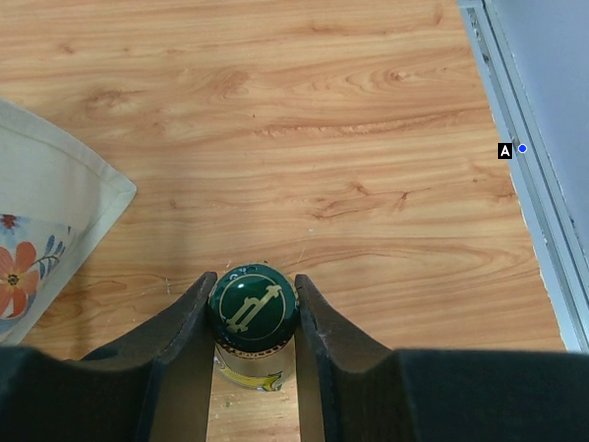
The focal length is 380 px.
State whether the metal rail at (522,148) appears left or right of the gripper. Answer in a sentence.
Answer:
With the gripper as reference, the metal rail at (522,148) sits to the right.
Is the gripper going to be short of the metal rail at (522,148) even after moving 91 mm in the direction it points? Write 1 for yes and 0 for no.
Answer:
1
